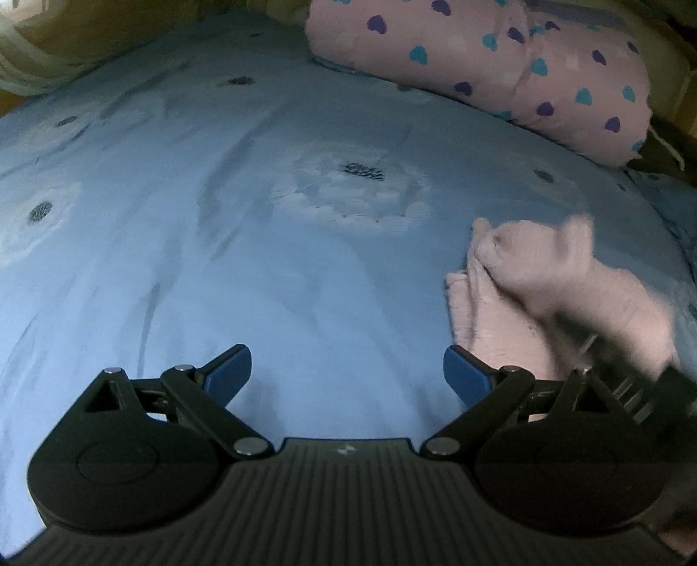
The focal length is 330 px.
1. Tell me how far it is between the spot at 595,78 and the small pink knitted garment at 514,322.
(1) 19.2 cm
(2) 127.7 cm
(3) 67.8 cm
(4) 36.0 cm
(3) 67.8 cm
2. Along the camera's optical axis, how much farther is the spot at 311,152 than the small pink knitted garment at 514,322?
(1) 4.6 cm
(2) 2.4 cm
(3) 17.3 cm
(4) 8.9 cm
(3) 17.3 cm
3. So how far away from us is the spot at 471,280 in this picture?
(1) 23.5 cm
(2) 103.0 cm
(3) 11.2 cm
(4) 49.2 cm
(1) 23.5 cm
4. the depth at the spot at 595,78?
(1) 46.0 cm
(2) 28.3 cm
(1) 46.0 cm
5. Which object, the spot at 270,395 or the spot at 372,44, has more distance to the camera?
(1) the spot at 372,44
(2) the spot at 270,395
(1) the spot at 372,44
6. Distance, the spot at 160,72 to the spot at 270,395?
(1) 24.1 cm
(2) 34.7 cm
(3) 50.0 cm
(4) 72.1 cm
(4) 72.1 cm
